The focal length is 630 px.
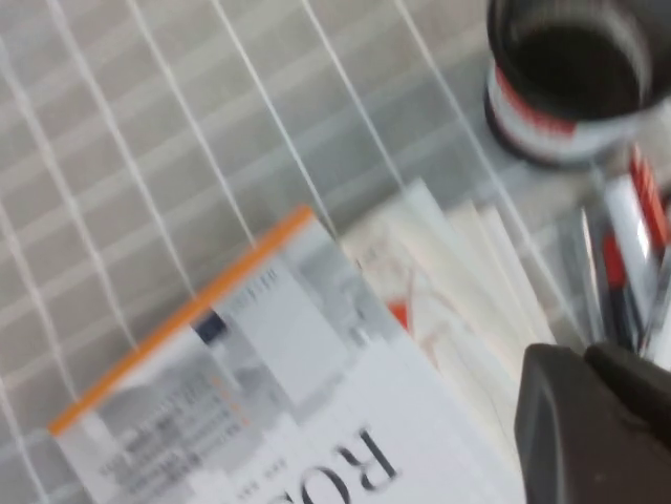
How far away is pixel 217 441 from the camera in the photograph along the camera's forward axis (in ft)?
1.092

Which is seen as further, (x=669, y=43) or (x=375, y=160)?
(x=375, y=160)

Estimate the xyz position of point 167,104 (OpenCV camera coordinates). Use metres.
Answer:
(-0.103, -0.100, 0.408)

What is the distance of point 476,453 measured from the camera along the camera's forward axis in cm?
30.7

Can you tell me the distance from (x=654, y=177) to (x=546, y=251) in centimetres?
6.8

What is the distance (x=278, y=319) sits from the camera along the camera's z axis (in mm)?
331

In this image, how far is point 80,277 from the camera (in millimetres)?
412

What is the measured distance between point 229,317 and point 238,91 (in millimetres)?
149

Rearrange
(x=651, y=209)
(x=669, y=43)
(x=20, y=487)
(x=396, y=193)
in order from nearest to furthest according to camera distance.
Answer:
(x=669, y=43) < (x=651, y=209) < (x=396, y=193) < (x=20, y=487)

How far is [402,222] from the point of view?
34.8cm

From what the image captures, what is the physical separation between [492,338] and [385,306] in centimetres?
5.9

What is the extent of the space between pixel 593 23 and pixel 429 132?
3.98 inches

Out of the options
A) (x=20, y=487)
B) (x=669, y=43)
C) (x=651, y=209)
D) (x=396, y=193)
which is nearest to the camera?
(x=669, y=43)

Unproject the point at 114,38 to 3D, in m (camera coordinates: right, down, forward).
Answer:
(-0.139, -0.144, 0.416)

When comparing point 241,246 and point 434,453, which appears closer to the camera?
point 434,453

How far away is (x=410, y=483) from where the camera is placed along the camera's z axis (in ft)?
1.022

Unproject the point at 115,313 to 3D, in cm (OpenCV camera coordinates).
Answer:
(-13.5, 3.4, 40.4)

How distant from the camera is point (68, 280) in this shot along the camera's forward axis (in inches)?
16.30

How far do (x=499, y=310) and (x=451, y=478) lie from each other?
3.60 inches

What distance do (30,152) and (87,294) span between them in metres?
0.104

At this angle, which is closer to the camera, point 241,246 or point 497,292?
point 497,292

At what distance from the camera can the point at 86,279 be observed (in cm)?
41.1

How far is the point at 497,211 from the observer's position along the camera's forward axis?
362 millimetres
